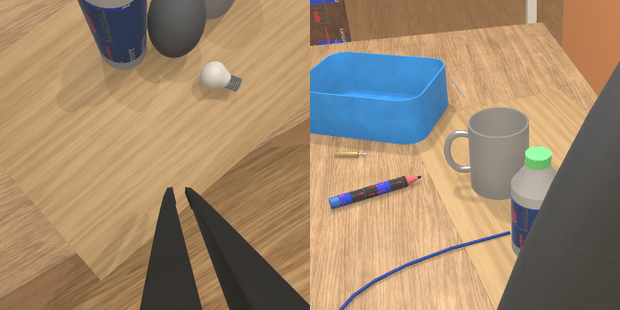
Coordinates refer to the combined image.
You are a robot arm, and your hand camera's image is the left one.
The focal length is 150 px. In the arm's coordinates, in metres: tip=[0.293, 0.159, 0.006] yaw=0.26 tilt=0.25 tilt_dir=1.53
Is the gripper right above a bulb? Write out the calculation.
Bulb: pixel (218, 77)
Spot straight below the gripper: (166, 177)
Offset right in the picture ≈ 0.061 m
Offset up in the picture ≈ 0.124 m
Picture right, in the arm's axes = (cos(yaw), sin(yaw)) = (cos(0.26), sin(0.26)) = (0.966, 0.257)
Picture up, in the arm's axes = (-sin(yaw), cos(yaw)) = (-0.257, 0.966)
Move = offset right · picture right + offset up · picture up = 0.061 · (0.966, 0.257) + 0.124 · (-0.257, 0.966) = (0.027, 0.135) m
Goal = tip + move = (0.293, 0.159) + (0.027, 0.135) = (0.320, 0.294) m
Distance to move = √(0.027² + 0.135²) = 0.138 m
Lined up (within 0.02 m)? 0.138 ≥ 0.02, so no
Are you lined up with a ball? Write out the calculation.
Ball: pixel (176, 25)
Spot straight below the gripper: (166, 177)
Offset right in the picture ≈ 0.003 m
Offset up in the picture ≈ 0.159 m
Picture right, in the arm's axes = (cos(yaw), sin(yaw)) = (cos(0.26), sin(0.26)) = (0.966, 0.257)
Picture up, in the arm's axes = (-sin(yaw), cos(yaw)) = (-0.257, 0.966)
Move = offset right · picture right + offset up · picture up = 0.003 · (0.966, 0.257) + 0.159 · (-0.257, 0.966) = (-0.038, 0.154) m
Goal = tip + move = (0.293, 0.159) + (-0.038, 0.154) = (0.255, 0.313) m
Distance to move = √((-0.038)² + 0.154²) = 0.159 m
Lined up (within 0.02 m)? 0.159 ≥ 0.02, so no
